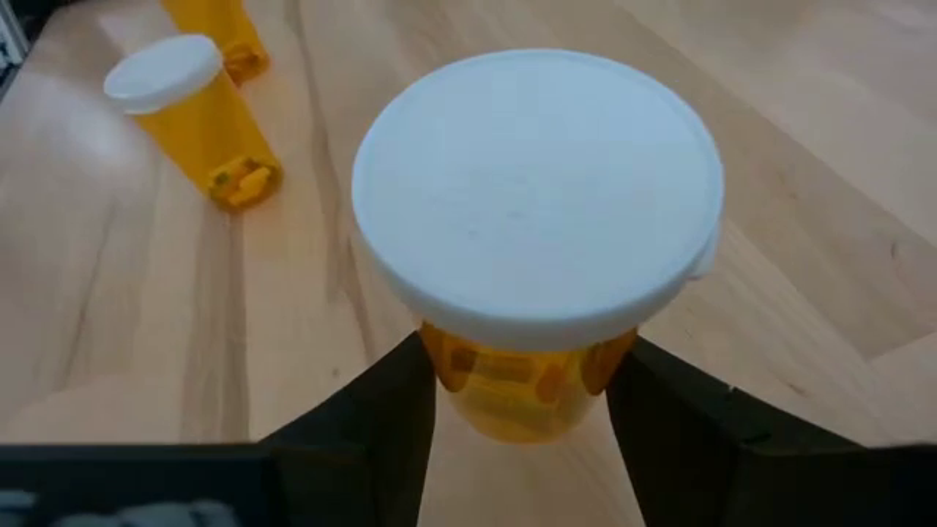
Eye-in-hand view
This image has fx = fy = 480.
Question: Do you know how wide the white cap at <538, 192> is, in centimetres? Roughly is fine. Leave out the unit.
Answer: 4

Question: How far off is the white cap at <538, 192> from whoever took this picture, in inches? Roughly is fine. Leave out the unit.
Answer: 2

